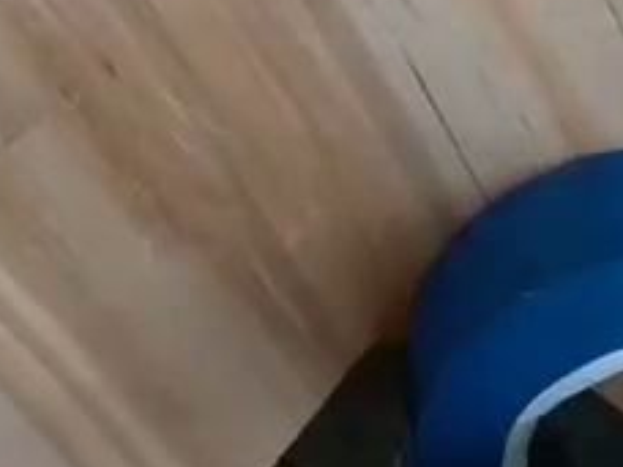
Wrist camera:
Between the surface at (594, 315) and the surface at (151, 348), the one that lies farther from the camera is the surface at (151, 348).
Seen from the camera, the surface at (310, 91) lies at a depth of 87 mm.
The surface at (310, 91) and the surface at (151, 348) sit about 33 mm from each other.
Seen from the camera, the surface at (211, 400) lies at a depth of 101 mm.
